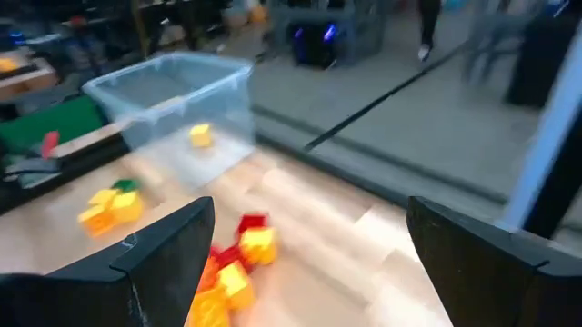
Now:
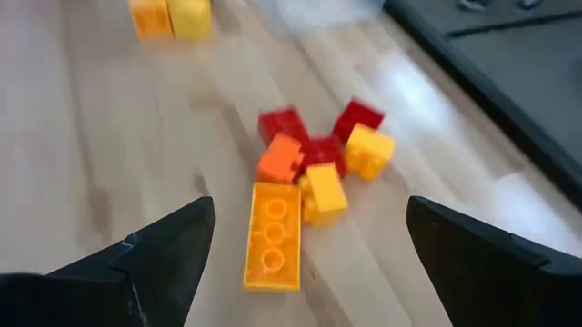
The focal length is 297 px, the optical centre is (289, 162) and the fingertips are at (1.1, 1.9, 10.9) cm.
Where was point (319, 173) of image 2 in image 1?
[226, 270]
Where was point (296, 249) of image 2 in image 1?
out of view
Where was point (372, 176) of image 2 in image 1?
[269, 259]
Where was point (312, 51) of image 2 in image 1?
[215, 192]
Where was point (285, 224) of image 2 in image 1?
[214, 315]
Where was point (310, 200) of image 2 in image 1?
[224, 292]
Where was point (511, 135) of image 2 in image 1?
[358, 189]
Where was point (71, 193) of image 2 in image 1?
out of view
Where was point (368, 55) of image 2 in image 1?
[255, 178]
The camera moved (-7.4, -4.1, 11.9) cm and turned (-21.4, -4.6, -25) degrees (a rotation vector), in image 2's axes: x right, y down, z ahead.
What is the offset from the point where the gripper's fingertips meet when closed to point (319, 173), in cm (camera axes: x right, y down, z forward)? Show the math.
In image 1: (226, 270)
Lens distortion: small
Corrected for the turn = (226, 270) rotated by (21.4, 4.6, 25) degrees = (238, 128)
Disparity in x = 238 - 319 = -81 px
Pixels from centre = 238 - 289 = -51 px
Depth = (focal length · move right - pixels from centre · move ahead) / disparity = (297 · (-7.4) - (-51) · 11.9) / (-81) = (-2197.8 - (-606.9)) / (-81) = -1590.9 / (-81) = 19.6 cm
Right of the camera = (x - centre x) · depth / focal length = (319 - 289) · 19.6 / 297 = 2.0 cm
Down from the camera = (y - centre y) · depth / focal length = (173 - 162) · 19.6 / 297 = 0.7 cm
Offset = (right, down, depth) - fingertips = (2.0, 0.7, 19.6) - (1.1, 1.9, 10.9) = (0.9, -1.2, 8.7) cm
Between the fingers? no
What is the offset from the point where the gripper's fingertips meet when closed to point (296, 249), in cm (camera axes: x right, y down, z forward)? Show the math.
In image 1: out of view, so can't triangulate
Depth by eye ≈ 17.6 cm
Right of the camera = (x - centre x) · depth / focal length = (296 - 289) · 17.6 / 297 = 0.4 cm
Down from the camera = (y - centre y) · depth / focal length = (249 - 162) · 17.6 / 297 = 5.2 cm
Offset = (right, down, depth) - fingertips = (0.4, 5.2, 17.6) - (1.1, 1.9, 10.9) = (-0.7, 3.3, 6.7) cm
Between the fingers? no
